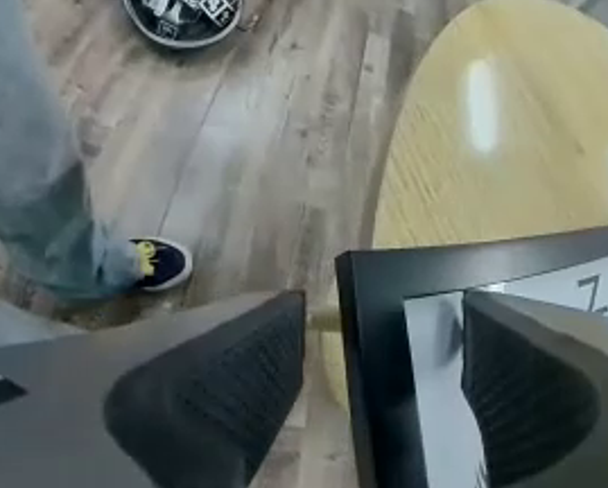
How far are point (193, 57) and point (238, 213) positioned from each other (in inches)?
19.17

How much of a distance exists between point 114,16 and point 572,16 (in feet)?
3.85

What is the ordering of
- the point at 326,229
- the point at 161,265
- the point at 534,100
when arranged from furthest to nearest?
the point at 326,229 → the point at 161,265 → the point at 534,100

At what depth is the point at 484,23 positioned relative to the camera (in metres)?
0.17

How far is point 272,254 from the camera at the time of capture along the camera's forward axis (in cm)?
87.2

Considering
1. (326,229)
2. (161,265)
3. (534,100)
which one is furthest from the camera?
(326,229)

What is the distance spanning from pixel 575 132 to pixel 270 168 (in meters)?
0.79

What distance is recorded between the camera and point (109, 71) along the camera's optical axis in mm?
834

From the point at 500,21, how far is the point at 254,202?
75.4 cm

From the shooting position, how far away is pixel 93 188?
30.90 inches

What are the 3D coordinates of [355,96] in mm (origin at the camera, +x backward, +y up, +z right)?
(-1019, 470, 158)

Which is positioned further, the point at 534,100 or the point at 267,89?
the point at 267,89

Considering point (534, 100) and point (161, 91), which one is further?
point (161, 91)

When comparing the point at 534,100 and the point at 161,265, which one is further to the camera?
the point at 161,265

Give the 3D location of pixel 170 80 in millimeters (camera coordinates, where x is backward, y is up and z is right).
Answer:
(-877, 430, -391)

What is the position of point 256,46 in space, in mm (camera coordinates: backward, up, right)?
(-963, 605, -173)

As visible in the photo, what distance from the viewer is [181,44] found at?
80.4 cm

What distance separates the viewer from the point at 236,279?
2.764 ft

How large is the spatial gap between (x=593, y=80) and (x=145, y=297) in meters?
0.87

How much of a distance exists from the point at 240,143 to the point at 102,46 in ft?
1.67

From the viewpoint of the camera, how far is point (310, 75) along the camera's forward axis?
991 millimetres

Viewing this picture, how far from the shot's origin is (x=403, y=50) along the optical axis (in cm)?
111.4

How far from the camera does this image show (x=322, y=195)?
0.93 meters
